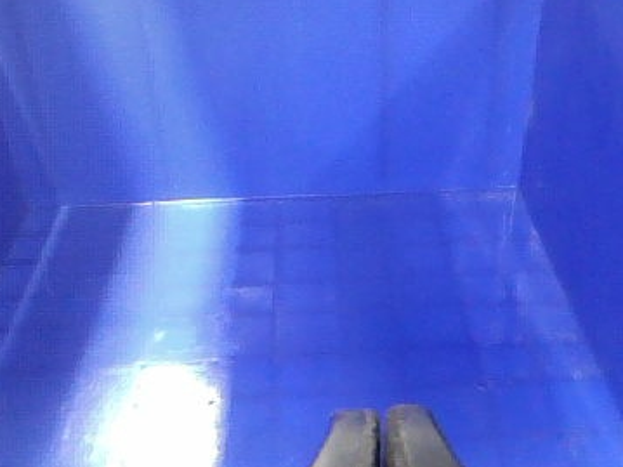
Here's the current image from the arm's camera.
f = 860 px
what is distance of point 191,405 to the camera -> Close to 39.2 centimeters.
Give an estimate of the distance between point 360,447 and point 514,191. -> About 45.1 centimeters.
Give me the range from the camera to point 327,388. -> 39.6 centimeters, roughly.
